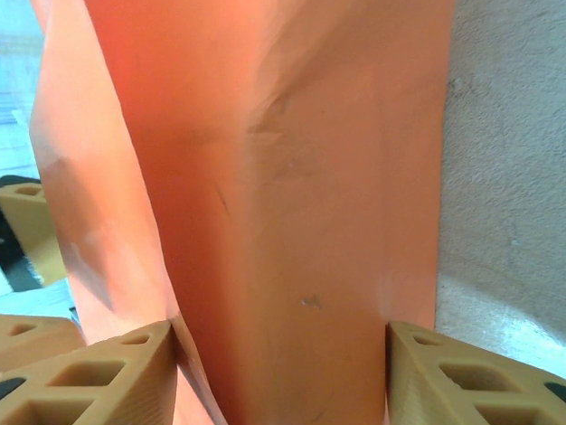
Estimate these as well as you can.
**Question:** Depth reading at the point at (354, 370)?
**Answer:** around 9.0cm

**Question:** Need depth of the point at (506, 105) from the camera.
**Answer:** around 8.5cm

**Question:** Please tell me the depth of the point at (326, 212) as seen from the camera.
**Answer:** around 8.0cm

**Question:** Distance of the point at (440, 345) from the lens?
**Answer:** around 7.7cm

**Question:** depth of the point at (482, 23)
**Answer:** around 8.4cm

**Question:** Camera distance of the point at (213, 103)?
**Answer:** around 7.1cm

**Question:** Give an estimate of the distance between the point at (482, 23) and the point at (514, 134).
**Answer:** around 2.7cm

**Question:** Let me check the distance from the point at (506, 105) to the point at (326, 212).
**Answer:** around 5.1cm

